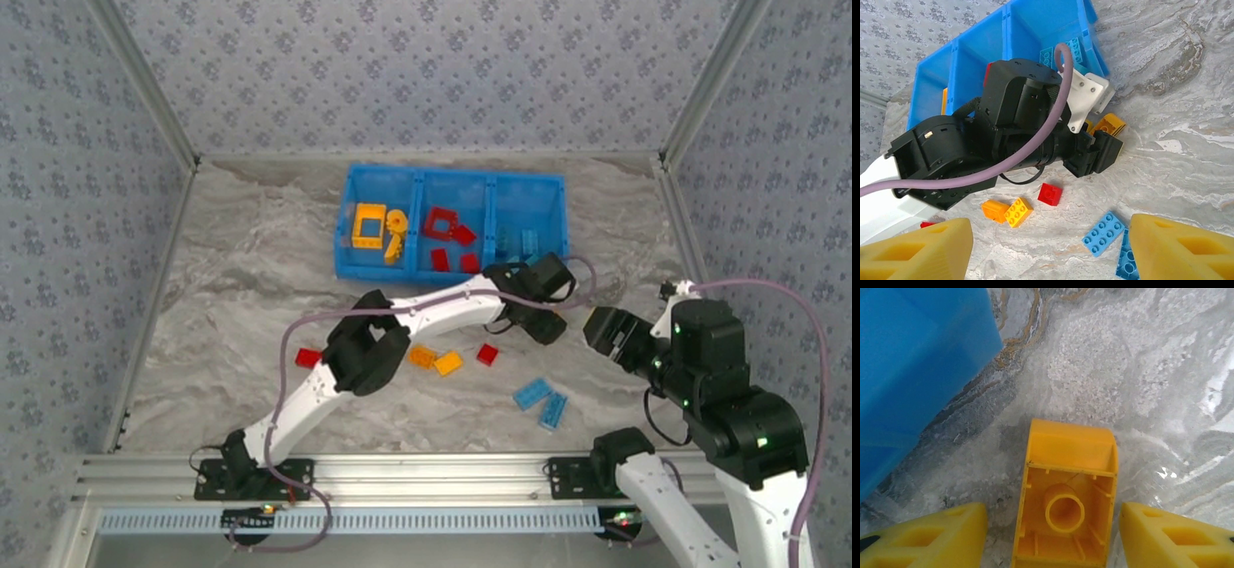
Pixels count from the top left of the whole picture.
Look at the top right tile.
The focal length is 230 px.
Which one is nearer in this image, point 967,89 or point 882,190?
point 882,190

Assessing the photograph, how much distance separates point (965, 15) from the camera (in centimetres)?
66.1

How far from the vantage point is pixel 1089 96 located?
0.28 metres

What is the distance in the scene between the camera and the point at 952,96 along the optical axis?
1.527 feet

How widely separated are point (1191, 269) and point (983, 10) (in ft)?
2.49

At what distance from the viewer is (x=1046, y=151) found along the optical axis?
0.27 metres

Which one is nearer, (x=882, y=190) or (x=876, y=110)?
(x=882, y=190)

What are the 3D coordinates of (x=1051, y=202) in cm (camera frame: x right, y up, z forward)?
(0.6, -10.6, 39.0)

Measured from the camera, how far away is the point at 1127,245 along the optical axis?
316 mm

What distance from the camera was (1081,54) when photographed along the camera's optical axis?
43.9cm

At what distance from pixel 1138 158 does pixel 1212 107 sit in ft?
0.40

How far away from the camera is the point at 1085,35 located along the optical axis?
33.0 centimetres

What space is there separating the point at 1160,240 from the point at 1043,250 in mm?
361

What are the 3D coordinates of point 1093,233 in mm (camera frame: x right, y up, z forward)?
(69, -139, 339)

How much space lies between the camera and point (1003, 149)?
0.23 m

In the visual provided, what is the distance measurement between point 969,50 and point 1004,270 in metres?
0.48
